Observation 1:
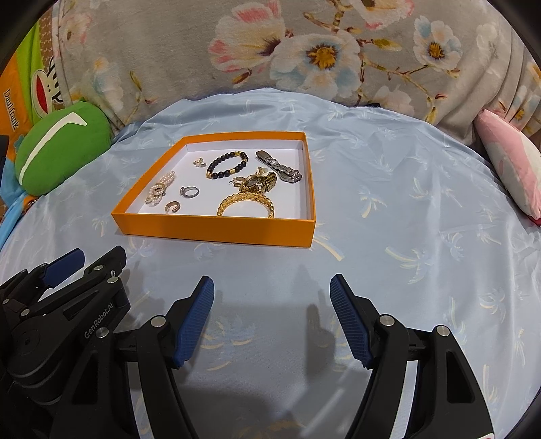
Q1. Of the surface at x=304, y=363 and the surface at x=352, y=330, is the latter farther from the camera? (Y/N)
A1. N

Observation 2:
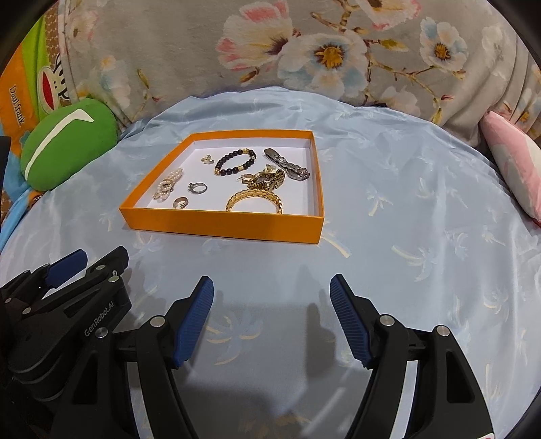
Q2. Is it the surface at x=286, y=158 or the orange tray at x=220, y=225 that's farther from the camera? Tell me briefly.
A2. The surface at x=286, y=158.

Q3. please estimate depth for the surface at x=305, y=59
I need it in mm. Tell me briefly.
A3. Estimated at 361mm.

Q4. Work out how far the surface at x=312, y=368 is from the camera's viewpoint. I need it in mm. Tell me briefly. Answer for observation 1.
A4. Maybe 106mm.

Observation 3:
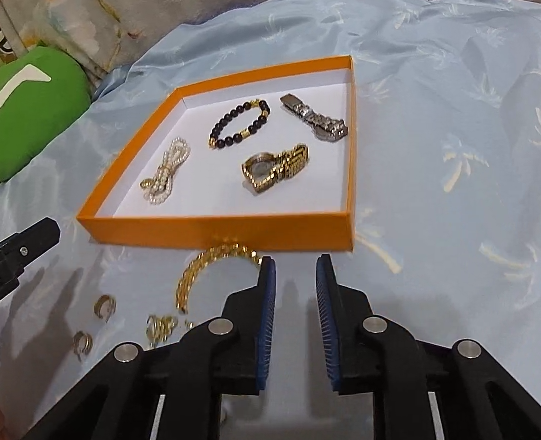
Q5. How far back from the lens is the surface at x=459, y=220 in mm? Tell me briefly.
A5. Roughly 152mm.

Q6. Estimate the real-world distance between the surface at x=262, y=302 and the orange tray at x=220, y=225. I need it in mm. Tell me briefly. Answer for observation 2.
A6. Looks like 74mm.

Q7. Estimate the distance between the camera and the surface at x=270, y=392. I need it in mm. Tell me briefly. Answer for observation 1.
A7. About 96mm from the camera.

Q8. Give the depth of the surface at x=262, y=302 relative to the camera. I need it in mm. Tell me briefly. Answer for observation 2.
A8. 142mm.

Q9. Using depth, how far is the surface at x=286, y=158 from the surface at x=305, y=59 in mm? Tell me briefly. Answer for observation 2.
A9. It's about 294mm.

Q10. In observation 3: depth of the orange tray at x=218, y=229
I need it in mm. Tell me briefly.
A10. That's 173mm.

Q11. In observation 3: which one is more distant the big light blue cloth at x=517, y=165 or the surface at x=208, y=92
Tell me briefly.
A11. The surface at x=208, y=92 is farther.

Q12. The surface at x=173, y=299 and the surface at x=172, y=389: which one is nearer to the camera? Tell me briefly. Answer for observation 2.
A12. The surface at x=172, y=389, it seems.

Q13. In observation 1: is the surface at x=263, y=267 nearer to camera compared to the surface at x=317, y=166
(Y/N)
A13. Y

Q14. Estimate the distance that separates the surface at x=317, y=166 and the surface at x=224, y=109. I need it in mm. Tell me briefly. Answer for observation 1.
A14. The distance is about 259mm.

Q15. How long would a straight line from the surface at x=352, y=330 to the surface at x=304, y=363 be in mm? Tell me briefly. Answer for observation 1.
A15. I'd say 52mm.

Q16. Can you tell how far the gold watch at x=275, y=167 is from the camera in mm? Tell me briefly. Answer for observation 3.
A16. 214mm.

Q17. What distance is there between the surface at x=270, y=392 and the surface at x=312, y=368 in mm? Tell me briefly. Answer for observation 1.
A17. About 30mm.

